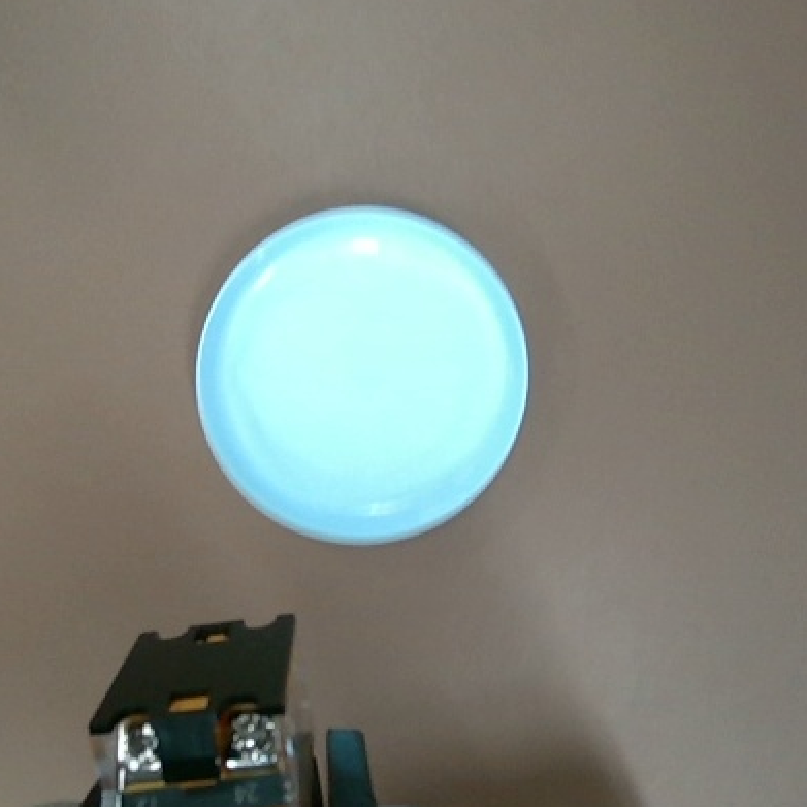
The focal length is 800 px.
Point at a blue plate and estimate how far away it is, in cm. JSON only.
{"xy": [362, 370], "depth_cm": 46.5}
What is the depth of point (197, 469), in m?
0.491
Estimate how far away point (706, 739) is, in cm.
51.1
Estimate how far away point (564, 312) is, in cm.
45.2
